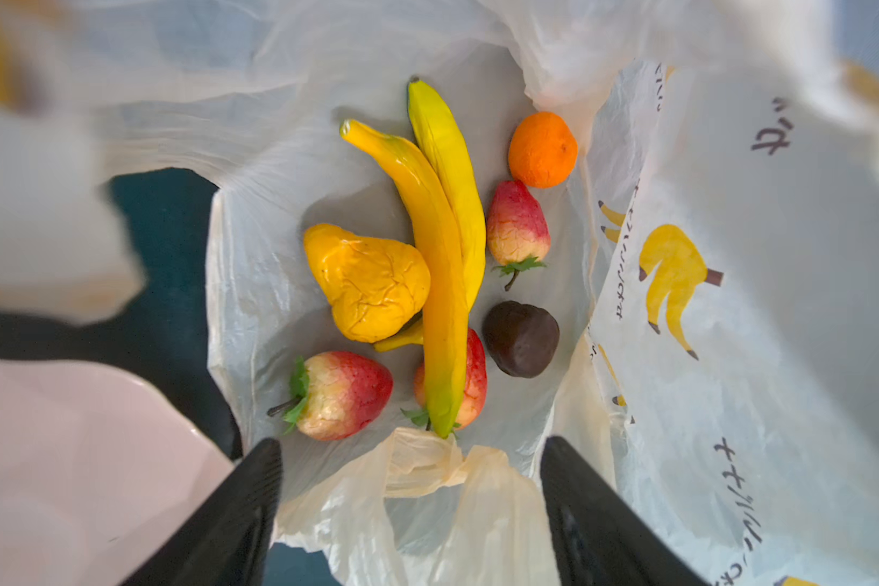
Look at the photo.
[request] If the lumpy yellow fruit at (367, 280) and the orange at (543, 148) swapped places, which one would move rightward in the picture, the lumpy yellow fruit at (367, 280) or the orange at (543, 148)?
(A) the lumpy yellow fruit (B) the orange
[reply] A
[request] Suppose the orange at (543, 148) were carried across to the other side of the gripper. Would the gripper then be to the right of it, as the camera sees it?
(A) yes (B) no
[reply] A
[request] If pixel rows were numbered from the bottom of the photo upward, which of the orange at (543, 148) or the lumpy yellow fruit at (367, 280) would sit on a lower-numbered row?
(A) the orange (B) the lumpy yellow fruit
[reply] B
